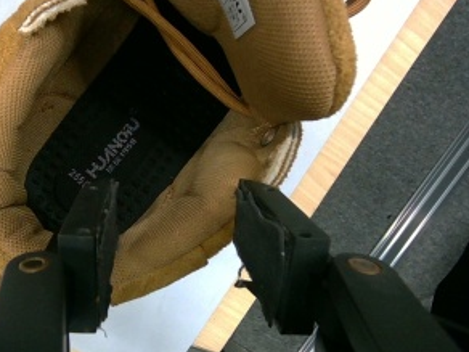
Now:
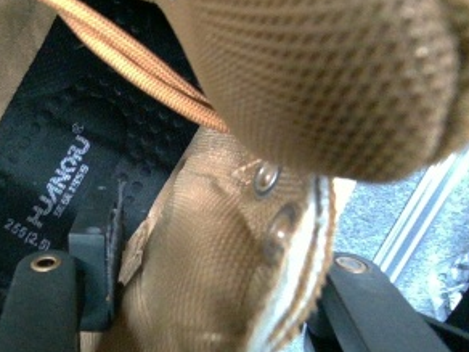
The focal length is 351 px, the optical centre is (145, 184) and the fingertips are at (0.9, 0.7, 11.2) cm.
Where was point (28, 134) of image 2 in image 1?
[96, 111]
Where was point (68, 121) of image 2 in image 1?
[126, 106]
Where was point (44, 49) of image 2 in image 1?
[117, 54]
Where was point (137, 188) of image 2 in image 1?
[168, 162]
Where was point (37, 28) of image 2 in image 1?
[117, 39]
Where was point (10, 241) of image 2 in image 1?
[71, 186]
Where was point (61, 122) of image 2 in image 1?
[121, 107]
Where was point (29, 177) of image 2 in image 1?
[92, 141]
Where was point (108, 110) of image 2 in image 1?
[155, 103]
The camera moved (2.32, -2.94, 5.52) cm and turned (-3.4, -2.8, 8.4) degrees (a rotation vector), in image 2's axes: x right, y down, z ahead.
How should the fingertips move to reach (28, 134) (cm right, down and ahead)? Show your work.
In image 1: (96, 111)
Lens distortion: small
Corrected for the turn = (96, 111) rotated by (3.4, 2.8, -8.4) degrees = (101, 96)
Shift in x = 101 - 28 = 73 px
Pixels from centre = 101 - 145 = -44 px
Depth = (focal length · move right - pixels from centre · move ahead) / shift = (351 · 2.32 - (-44) · 5.52) / 73 = (814.32 - (-242.88)) / 73 = 1057.2 / 73 = 14.5 cm
Right of the camera = (x - centre x) · depth / focal length = (28 - 145) · 14.5 / 351 = -4.8 cm
Down from the camera = (y - centre y) · depth / focal length = (134 - 184) · 14.5 / 351 = -2.1 cm
Offset = (right, down, depth) - fingertips = (-4.8, -2.1, 14.5) - (0.9, 0.7, 11.2) = (-5.7, -2.8, 3.3) cm
Between the fingers? no
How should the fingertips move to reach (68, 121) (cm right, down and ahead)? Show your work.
In image 1: (126, 106)
Lens distortion: small
Corrected for the turn = (126, 106) rotated by (3.4, 2.8, -8.4) degrees = (130, 87)
Shift in x = 130 - 68 = 62 px
Pixels from centre = 130 - 145 = -15 px
Depth = (focal length · move right - pixels from centre · move ahead) / shift = (351 · 2.32 - (-15) · 5.52) / 62 = (814.32 - (-82.8)) / 62 = 897.12 / 62 = 14.5 cm
Right of the camera = (x - centre x) · depth / focal length = (68 - 145) · 14.5 / 351 = -3.2 cm
Down from the camera = (y - centre y) · depth / focal length = (121 - 184) · 14.5 / 351 = -2.6 cm
Offset = (right, down, depth) - fingertips = (-3.2, -2.6, 14.5) - (0.9, 0.7, 11.2) = (-4.1, -3.3, 3.3) cm
Between the fingers? no
